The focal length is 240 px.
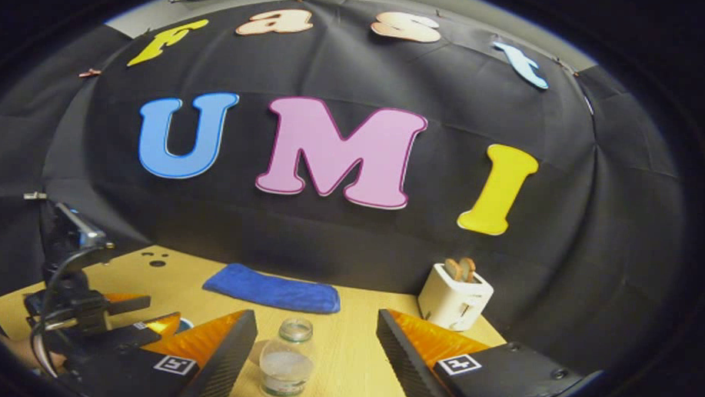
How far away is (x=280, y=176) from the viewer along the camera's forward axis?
55.6 centimetres

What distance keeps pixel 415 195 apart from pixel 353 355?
452mm

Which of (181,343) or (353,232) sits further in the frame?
(353,232)

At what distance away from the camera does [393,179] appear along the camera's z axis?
571 mm

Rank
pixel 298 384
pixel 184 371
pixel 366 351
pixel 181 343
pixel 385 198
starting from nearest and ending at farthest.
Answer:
pixel 184 371
pixel 181 343
pixel 298 384
pixel 366 351
pixel 385 198

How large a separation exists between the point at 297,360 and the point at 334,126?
0.520 metres

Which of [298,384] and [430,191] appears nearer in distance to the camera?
[298,384]

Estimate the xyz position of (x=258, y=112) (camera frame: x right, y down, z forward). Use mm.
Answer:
(-220, -257, 512)

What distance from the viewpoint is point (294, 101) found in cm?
49.6

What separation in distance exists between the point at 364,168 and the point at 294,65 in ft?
1.174

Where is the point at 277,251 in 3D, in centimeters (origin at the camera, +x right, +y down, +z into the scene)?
(-21.6, 17.2, 63.1)

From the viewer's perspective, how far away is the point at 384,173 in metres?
0.566

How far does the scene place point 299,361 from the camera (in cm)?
19.9

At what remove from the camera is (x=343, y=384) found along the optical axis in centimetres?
27.9

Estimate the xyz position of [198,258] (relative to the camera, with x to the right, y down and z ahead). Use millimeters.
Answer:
(-530, 217, 653)

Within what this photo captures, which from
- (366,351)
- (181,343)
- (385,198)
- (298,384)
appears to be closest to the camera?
(181,343)

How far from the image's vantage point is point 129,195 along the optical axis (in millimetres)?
457

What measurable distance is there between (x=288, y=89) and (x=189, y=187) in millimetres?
421

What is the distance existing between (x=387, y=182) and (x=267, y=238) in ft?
1.204

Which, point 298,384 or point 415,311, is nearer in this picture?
point 298,384

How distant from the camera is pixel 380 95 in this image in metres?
0.507

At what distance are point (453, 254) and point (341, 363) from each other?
0.479 m

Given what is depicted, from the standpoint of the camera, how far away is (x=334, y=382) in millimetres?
279
